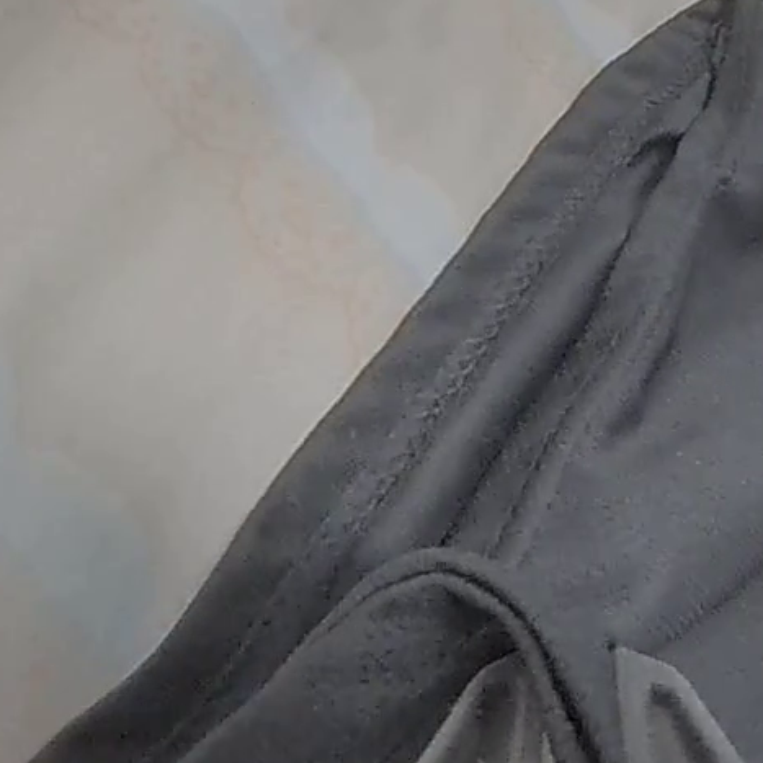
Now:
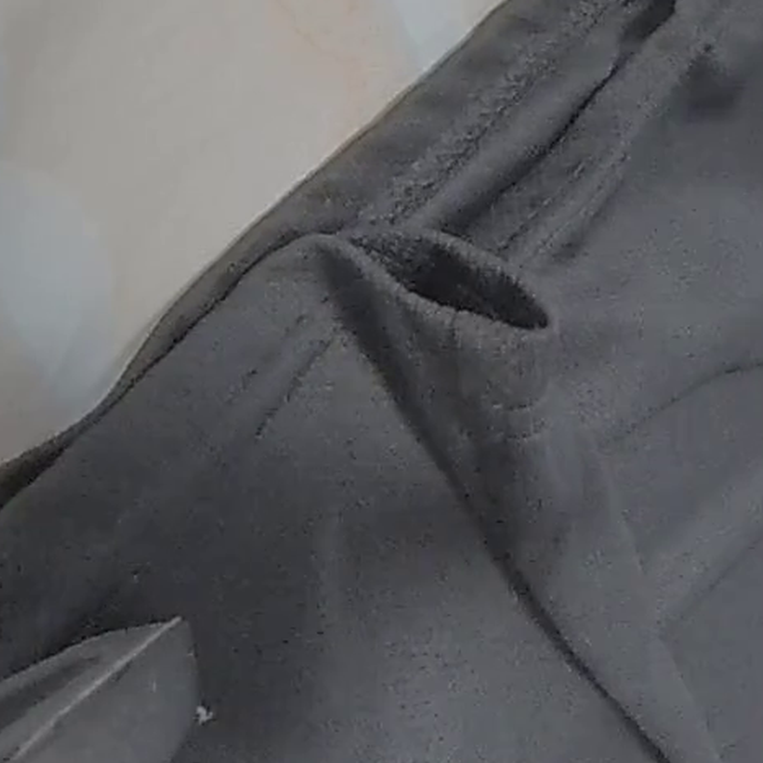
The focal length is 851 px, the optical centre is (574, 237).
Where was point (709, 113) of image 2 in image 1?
[762, 243]
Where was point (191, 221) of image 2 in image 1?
[215, 474]
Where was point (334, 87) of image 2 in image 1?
[335, 321]
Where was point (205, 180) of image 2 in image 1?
[221, 434]
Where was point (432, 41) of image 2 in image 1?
[429, 254]
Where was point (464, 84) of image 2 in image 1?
[470, 285]
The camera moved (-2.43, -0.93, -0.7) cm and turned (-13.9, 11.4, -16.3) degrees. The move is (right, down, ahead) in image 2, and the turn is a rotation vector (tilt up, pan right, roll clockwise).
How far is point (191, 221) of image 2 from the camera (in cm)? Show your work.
Match in image 1: (215, 474)
Lens distortion: too large to triangulate
Estimated depth ≈ 11.2 cm
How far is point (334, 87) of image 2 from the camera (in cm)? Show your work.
Match in image 1: (335, 321)
Lens distortion: small
Corrected for the turn = (335, 321) rotated by (13.9, -11.4, 16.3) degrees = (150, 10)
Parallax in x = 150 - 334 = -184 px
Pixels from centre = 150 - 574 = -424 px
Depth = (focal length × move right - pixels from centre × move ahead) / parallax = (851 × (-2.43) - (-424) × (-0.7)) / (-184) = (-2067.93 - 296.8) / (-184) = -2364.73 / (-184) = 12.9 cm
